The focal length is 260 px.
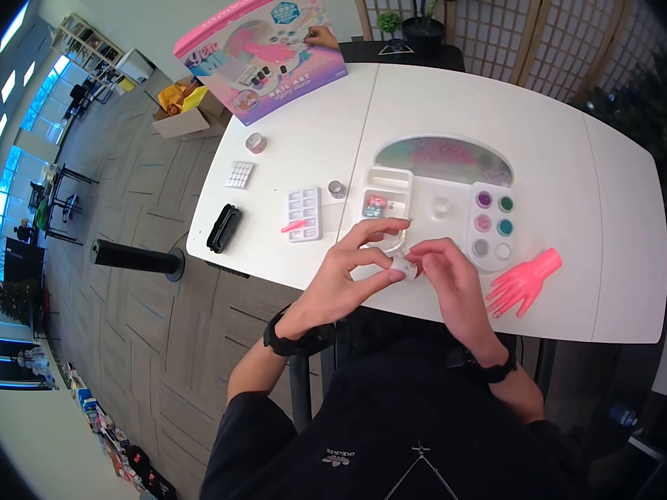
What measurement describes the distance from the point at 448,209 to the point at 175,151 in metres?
2.320

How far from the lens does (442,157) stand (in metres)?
0.421

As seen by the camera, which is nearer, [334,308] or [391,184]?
[334,308]

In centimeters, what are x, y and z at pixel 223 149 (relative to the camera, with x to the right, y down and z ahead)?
(-30.5, -27.5, 62.1)

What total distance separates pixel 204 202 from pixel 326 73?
461 millimetres

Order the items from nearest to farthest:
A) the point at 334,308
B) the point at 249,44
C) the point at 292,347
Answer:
the point at 334,308 < the point at 292,347 < the point at 249,44

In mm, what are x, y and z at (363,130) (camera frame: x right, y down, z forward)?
(67, -266, 522)

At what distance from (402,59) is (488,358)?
1190 millimetres

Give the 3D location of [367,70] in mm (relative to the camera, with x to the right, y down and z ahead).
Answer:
(88, -471, 549)

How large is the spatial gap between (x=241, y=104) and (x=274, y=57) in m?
0.149

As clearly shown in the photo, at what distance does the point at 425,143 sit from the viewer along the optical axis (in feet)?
1.376

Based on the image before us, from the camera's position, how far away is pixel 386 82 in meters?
0.527

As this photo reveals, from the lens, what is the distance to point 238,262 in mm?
558

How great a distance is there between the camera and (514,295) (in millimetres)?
383

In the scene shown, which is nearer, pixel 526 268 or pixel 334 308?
pixel 334 308

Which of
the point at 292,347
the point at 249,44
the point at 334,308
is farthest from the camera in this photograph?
the point at 249,44

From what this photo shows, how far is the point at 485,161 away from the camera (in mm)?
393

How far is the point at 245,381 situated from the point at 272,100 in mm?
628

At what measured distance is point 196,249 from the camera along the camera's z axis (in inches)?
23.43

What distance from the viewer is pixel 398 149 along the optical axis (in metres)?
0.431

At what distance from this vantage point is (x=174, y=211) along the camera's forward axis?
5.793ft

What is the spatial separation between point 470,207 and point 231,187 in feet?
1.747

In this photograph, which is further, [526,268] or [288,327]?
[526,268]
